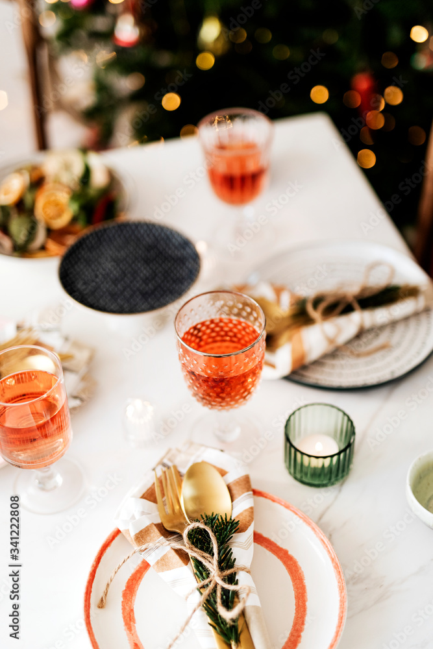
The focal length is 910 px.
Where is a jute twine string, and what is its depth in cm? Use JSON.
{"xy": [345, 302], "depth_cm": 95.3}
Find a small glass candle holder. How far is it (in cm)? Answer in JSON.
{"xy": [319, 444], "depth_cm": 83.5}
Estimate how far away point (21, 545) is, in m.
0.80
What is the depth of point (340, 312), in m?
0.95
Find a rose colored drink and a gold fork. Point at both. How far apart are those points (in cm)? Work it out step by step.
Rose colored drink: pixel (225, 368), depth ~ 79.0 cm
Gold fork: pixel (171, 500), depth ~ 78.7 cm
Difference in the image plane ~ 12.3 cm
Depth difference = 79.0 - 78.7 = 0.3 cm
Total distance = sqrt(difference in the image plane**2 + depth difference**2) = sqrt(12.3**2 + 0.3**2) = 12.3 cm
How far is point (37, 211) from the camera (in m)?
1.09
